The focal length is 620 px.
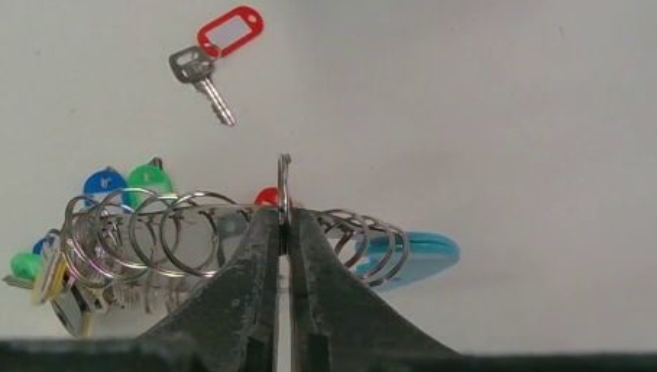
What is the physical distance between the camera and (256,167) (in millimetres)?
354

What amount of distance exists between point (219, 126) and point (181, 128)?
0.022m

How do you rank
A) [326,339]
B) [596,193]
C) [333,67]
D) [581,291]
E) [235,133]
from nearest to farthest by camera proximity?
[326,339], [235,133], [333,67], [581,291], [596,193]

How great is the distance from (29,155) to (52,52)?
60 mm

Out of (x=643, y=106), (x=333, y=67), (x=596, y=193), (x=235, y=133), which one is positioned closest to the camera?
(x=235, y=133)

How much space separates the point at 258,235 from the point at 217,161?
0.737ft

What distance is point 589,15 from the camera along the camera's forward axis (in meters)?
0.533

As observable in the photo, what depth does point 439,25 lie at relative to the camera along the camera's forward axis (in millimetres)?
453

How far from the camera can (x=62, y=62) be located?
323 millimetres

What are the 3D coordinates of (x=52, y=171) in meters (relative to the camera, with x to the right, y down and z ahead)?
(-0.139, -0.007, 0.304)

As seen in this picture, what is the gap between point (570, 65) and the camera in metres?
0.501

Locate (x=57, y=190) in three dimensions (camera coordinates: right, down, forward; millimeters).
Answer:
(-135, 2, 303)

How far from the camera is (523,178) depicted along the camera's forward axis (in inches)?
17.31

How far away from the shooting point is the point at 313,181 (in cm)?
36.7

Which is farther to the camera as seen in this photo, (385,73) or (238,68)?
(385,73)

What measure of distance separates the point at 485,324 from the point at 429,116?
0.138 m

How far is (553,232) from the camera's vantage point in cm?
43.6

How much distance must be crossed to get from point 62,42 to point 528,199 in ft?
1.031

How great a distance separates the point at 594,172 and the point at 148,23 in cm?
33.5

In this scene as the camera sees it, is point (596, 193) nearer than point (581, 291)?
No

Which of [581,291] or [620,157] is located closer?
[581,291]

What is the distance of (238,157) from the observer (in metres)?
0.351

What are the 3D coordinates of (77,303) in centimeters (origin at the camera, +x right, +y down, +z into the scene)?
(-11.6, 5.4, 28.4)
